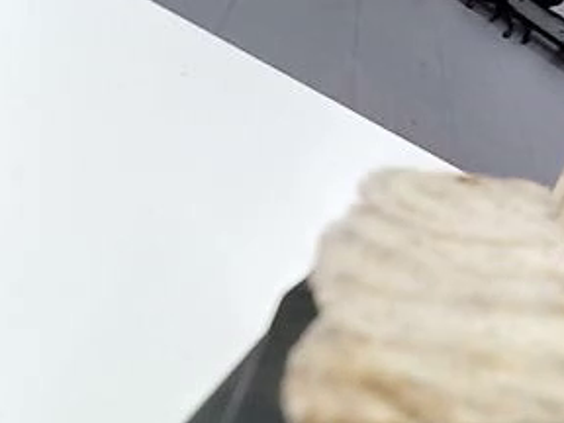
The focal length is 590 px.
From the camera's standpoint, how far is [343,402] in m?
0.055

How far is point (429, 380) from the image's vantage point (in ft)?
0.177

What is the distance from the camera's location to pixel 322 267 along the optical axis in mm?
73

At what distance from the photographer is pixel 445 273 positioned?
0.065 meters

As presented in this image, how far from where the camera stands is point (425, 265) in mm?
66

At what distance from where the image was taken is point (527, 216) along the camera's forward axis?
72 mm

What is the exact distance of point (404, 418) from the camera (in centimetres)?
5.2

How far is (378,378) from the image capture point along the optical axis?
0.183 feet

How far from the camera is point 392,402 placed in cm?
5.3
